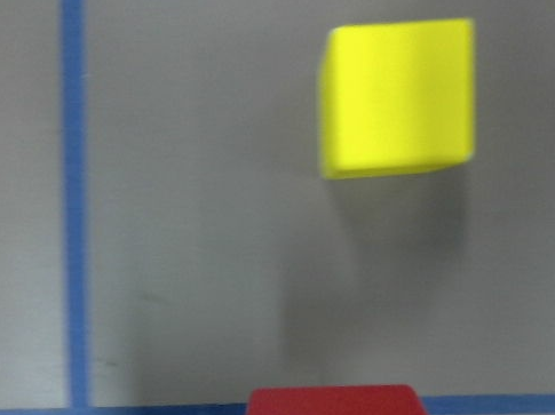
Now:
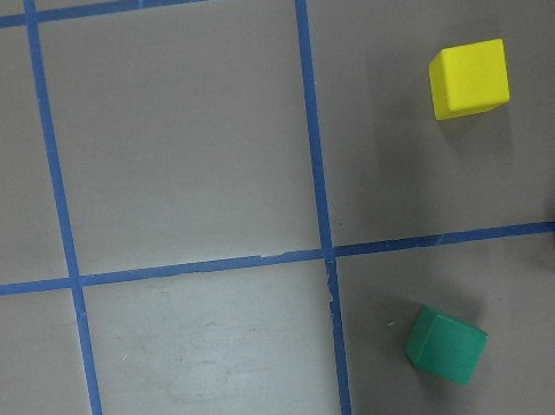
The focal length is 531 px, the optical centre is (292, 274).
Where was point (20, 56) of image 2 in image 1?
out of view
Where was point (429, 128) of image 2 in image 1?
[309, 193]
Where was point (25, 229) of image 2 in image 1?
out of view
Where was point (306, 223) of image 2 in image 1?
[38, 356]
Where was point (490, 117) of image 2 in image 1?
[430, 184]
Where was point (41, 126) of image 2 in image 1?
out of view
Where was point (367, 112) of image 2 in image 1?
[184, 145]
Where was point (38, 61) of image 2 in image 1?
out of view
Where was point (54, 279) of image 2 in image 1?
out of view
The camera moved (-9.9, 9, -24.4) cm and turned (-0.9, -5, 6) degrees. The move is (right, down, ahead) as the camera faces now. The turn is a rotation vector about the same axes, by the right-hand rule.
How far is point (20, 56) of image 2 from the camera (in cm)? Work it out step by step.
Same point in image 1: out of view, so can't triangulate
Depth ≈ 47.1 cm
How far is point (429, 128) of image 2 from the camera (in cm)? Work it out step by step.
Same point in image 1: (309, 193)
Lens distortion: small
With the camera's turn undone = (309, 193) rotated by (0.9, 5, -6) degrees = (347, 180)
Disparity in x = 347 - 429 = -82 px
Pixels from centre = 347 - 292 = 55 px
Depth = (focal length * move right - pixels from centre * move ahead) / disparity = (531 * (-9.9) - 55 * (-24.4)) / (-82) = (-5256.9 - (-1342)) / (-82) = -3914.9 / (-82) = 47.7 cm
